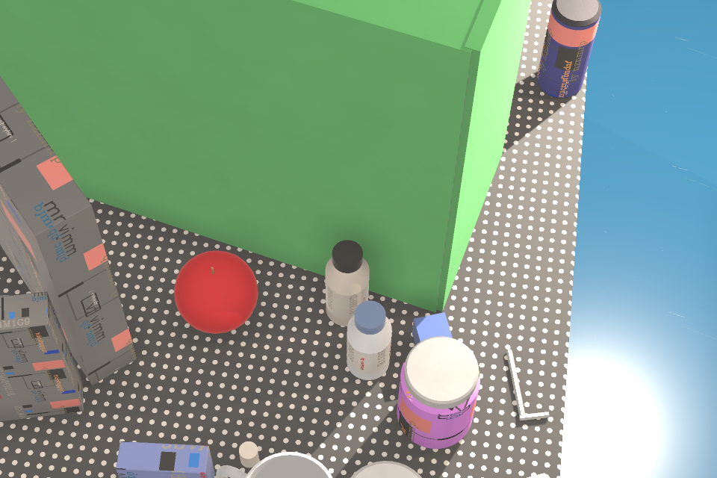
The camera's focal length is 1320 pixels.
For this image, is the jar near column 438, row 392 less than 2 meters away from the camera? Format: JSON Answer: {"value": true}
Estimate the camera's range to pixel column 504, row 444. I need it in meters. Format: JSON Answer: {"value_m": 1.29}
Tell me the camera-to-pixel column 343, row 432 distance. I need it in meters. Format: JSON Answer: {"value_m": 1.30}
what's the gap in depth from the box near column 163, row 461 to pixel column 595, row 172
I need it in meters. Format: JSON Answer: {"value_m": 1.00}
